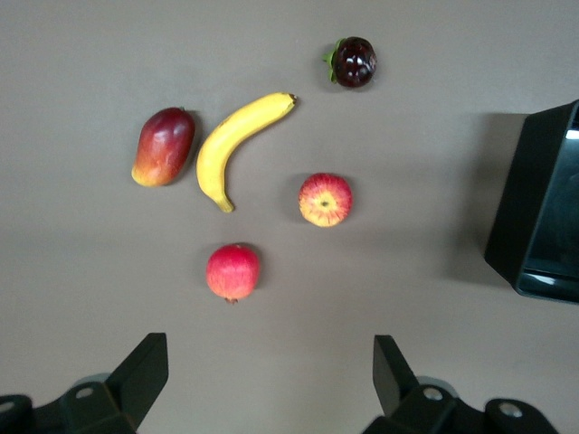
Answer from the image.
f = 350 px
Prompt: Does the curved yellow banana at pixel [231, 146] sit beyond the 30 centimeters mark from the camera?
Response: Yes.

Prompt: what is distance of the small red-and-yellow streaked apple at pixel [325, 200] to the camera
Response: 46.1 centimeters.

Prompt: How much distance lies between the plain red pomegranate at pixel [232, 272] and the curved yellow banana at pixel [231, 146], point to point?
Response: 17.5 centimeters.

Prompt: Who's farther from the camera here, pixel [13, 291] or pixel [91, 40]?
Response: Pixel [13, 291].

